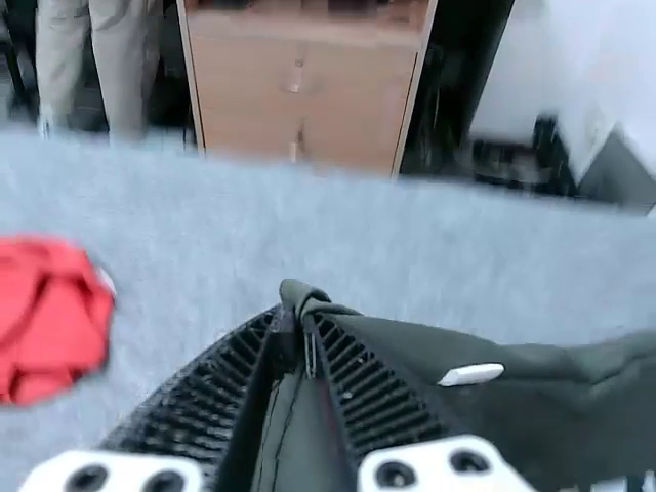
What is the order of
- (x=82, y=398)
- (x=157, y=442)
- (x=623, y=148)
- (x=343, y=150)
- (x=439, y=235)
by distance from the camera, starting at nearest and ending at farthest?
1. (x=157, y=442)
2. (x=82, y=398)
3. (x=439, y=235)
4. (x=623, y=148)
5. (x=343, y=150)

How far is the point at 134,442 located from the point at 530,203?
42.9cm

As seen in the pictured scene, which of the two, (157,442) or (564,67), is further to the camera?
(564,67)

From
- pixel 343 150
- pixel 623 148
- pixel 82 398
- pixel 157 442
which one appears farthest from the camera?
pixel 343 150

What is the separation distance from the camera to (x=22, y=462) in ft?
0.89

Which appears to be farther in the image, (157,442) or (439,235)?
(439,235)

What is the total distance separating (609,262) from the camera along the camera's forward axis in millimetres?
381

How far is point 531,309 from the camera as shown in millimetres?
347

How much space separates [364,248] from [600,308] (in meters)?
0.18

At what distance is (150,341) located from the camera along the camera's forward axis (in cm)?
32.7

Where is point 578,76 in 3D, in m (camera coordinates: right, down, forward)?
(0.587, -0.371, 1.046)

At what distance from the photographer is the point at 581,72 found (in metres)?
1.04

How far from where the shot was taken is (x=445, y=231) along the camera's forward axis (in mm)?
404

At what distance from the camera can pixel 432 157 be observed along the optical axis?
127.7 cm

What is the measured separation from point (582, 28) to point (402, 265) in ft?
3.13

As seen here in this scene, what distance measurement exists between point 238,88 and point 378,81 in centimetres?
30.2

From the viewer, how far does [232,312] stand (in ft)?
1.12

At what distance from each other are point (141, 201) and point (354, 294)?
0.703 ft

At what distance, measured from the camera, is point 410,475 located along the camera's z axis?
7.2 cm

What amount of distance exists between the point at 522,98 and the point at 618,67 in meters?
0.30

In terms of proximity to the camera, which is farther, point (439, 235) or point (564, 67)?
point (564, 67)

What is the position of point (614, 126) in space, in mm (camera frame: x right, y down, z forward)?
(594, -230, 931)

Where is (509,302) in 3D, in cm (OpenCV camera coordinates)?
(14.5, 4.6, 35.1)
